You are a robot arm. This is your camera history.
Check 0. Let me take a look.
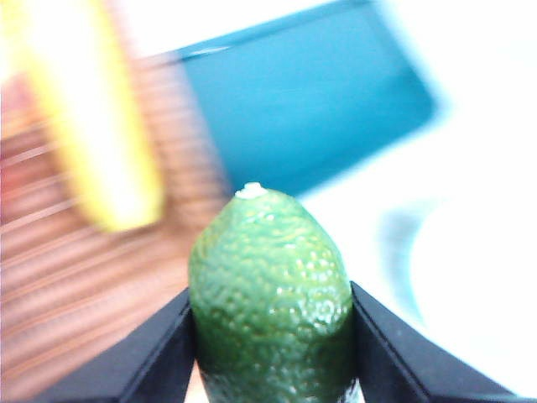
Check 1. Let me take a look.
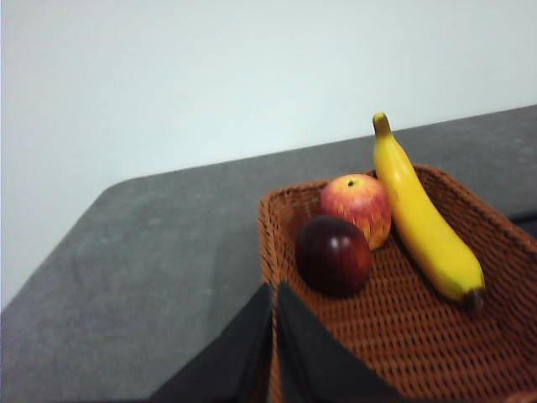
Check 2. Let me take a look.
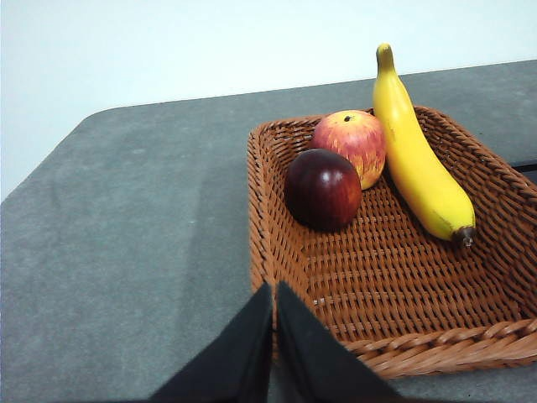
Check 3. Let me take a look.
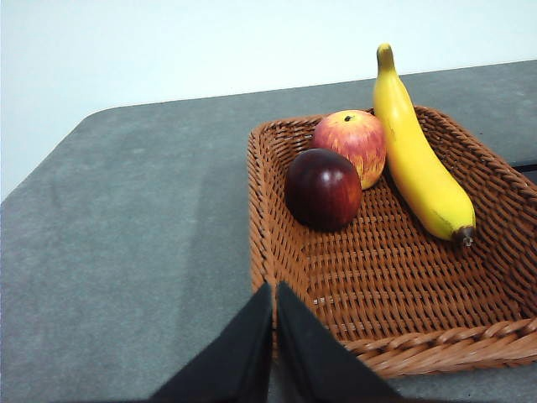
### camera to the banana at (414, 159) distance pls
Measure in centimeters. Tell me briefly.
About 32.2 cm.

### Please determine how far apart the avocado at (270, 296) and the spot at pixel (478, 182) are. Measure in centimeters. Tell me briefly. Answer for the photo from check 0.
Close to 33.5 cm.

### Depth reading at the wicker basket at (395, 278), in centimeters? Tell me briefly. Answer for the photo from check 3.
27.2 cm.

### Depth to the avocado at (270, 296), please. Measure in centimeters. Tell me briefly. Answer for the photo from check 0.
Approximately 9.7 cm.

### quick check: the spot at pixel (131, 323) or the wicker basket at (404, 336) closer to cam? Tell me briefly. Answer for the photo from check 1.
Going with the wicker basket at (404, 336).

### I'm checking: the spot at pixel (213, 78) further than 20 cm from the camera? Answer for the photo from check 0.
yes

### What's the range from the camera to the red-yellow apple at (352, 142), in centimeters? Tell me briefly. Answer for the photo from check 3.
32.9 cm, roughly.

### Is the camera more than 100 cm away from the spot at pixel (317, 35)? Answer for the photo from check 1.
no

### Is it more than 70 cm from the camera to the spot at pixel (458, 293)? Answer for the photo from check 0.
no

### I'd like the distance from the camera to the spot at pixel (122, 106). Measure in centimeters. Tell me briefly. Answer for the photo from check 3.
69.8 cm, roughly.

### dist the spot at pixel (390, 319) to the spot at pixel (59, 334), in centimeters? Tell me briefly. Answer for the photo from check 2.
Best guess: 22.3 cm.

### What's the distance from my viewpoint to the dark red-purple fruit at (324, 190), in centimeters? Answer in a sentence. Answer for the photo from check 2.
The dark red-purple fruit at (324, 190) sits about 29.3 cm away.

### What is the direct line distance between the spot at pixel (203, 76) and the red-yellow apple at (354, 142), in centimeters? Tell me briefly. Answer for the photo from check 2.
Around 43.2 cm, point to point.

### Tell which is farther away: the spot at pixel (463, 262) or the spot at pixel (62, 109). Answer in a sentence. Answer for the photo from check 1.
The spot at pixel (62, 109) is the farther one.

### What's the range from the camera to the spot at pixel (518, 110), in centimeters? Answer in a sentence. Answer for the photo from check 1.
The camera is 74.5 cm from the spot at pixel (518, 110).

